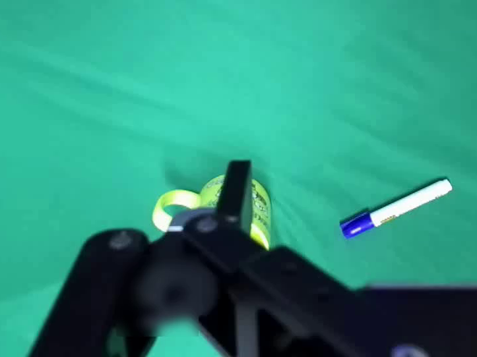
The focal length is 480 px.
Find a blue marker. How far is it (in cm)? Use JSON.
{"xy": [369, 219], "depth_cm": 55.1}
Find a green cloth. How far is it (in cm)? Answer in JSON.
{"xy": [134, 33], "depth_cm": 49.3}
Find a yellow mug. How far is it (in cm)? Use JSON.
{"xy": [175, 197], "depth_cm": 51.8}
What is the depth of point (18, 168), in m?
0.536
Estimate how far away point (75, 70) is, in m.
0.503
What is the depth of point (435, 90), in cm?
51.7
